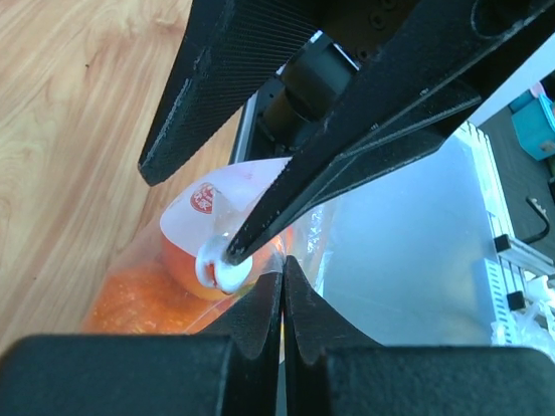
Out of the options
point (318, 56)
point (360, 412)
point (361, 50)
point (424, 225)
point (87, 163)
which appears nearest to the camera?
point (360, 412)

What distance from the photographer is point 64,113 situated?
358mm

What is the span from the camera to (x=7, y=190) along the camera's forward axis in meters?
0.304

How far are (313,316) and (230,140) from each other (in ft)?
1.269

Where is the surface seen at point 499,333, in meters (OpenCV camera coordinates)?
(0.323, 0.182, 0.557)

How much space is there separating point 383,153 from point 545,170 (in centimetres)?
420.7

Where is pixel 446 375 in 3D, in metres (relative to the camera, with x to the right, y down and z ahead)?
(0.013, 0.013, 0.030)

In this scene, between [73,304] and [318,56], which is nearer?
[73,304]

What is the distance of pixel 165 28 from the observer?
0.478 meters

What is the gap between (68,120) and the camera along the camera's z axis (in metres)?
0.357

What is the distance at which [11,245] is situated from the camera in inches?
11.36

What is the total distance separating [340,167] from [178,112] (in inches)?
1.69

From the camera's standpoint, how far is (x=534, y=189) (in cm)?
315.0

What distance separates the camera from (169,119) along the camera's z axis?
10.0cm

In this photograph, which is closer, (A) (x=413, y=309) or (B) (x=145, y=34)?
(B) (x=145, y=34)

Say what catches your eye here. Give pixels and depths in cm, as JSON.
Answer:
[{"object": "white slider", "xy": [223, 263], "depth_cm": 11.3}]

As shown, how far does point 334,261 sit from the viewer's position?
1.490ft

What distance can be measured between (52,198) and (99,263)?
6.5cm
